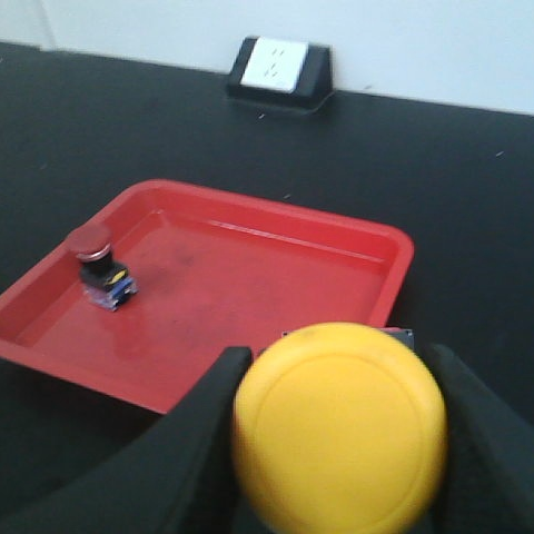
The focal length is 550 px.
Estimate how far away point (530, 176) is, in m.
0.677
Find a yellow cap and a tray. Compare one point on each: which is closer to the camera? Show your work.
Yellow cap: at (339, 434), depth ≈ 8.7 cm
Tray: at (233, 269), depth ≈ 55.4 cm
Comparison: 8.7 < 55.4
Answer: yellow cap
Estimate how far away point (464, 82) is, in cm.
81.0
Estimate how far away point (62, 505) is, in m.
0.064
